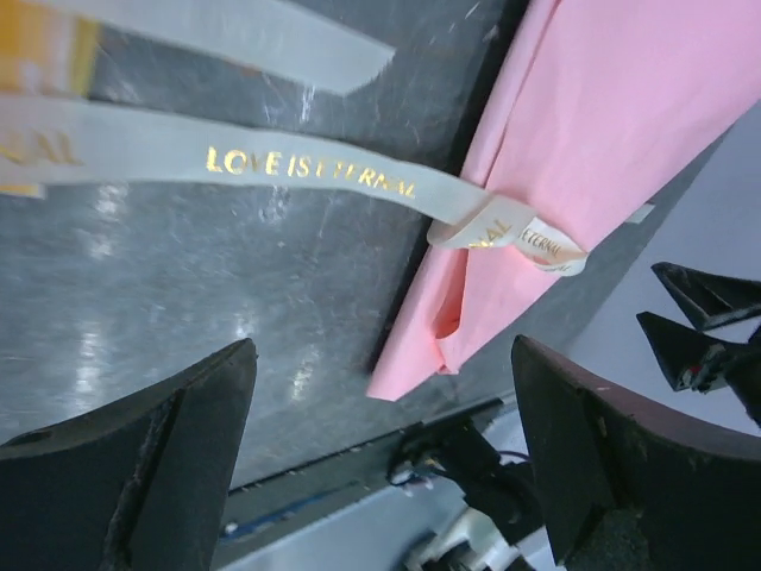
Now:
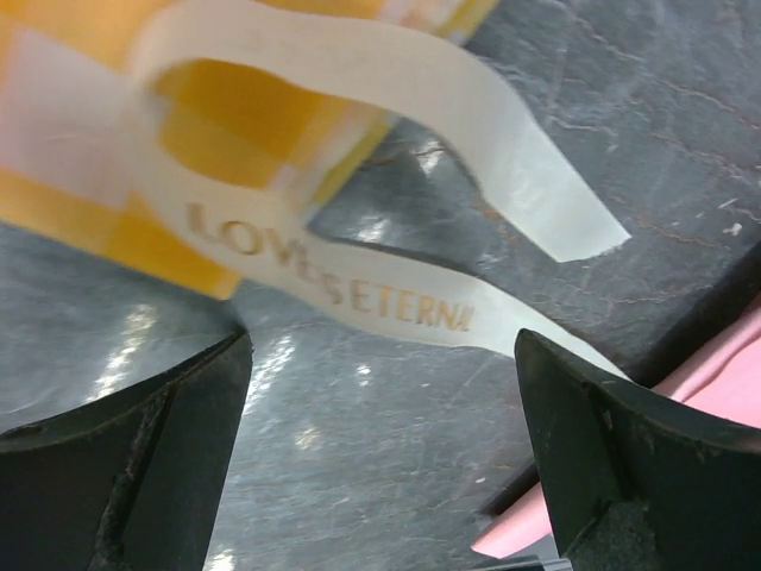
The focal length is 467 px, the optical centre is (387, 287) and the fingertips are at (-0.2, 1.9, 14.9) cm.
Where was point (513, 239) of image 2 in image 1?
[283, 89]
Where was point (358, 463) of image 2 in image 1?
[262, 333]
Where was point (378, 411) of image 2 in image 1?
[251, 278]
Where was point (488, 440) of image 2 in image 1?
[373, 286]
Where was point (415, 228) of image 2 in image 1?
[188, 100]
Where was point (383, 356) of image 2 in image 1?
[225, 225]
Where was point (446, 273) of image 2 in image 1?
[249, 133]
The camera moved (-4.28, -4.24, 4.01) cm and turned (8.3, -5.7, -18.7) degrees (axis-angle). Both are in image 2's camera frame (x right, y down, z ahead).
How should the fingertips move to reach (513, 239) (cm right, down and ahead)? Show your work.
Same point in image 1: (283, 89)
Lens distortion: small
With the camera's turn undone = (283, 89) rotated by (-8.3, 5.7, 18.7) degrees = (388, 151)
Shift in x = 388 − 513 = -125 px
Pixels from centre = 388 − 387 = 1 px
Depth = (focal length × move right − pixels from centre × move ahead) ÷ shift = (467 × (-4.28) − 1 × 4.01) ÷ (-125) = (-1998.76 − 4.01) ÷ (-125) = -2002.77 ÷ (-125) = 16.0 cm
Right of the camera = (x − centre x) × depth ÷ focal length = (513 − 387) × 16.0 ÷ 467 = 4.3 cm
Down from the camera = (y − centre y) × depth ÷ focal length = (239 − 287) × 16.0 ÷ 467 = -1.6 cm
From the fingertips = (right, down, depth) − fingertips = (4.3, -1.6, 16.0) − (-0.2, 1.9, 14.9) = (4.5, -3.5, 1.1) cm
Is that point where the fingertips would close? no
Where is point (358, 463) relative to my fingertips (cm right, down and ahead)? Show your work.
Same point in image 1: (262, 333)
Lens distortion: small
With the camera's turn undone = (262, 333) rotated by (-8.3, 5.7, 18.7) degrees = (289, 364)
Shift in y = 364 − 463 = -99 px
Pixels from centre = 364 − 287 = 77 px
Depth = (focal length × move down − pixels from centre × move ahead) ÷ shift = (467 × (-4.24) − 77 × 4.01) ÷ (-99) = (-1980.08 − 308.77) ÷ (-99) = -2288.85 ÷ (-99) = 23.1 cm
Right of the camera = (x − centre x) × depth ÷ focal length = (358 − 387) × 23.1 ÷ 467 = -1.4 cm
Down from the camera = (y − centre y) × depth ÷ focal length = (463 − 287) × 23.1 ÷ 467 = 8.7 cm
From the fingertips = (right, down, depth) − fingertips = (-1.4, 8.7, 23.1) − (-0.2, 1.9, 14.9) = (-1.2, 6.8, 8.2) cm
Is that point where the fingertips would close? no
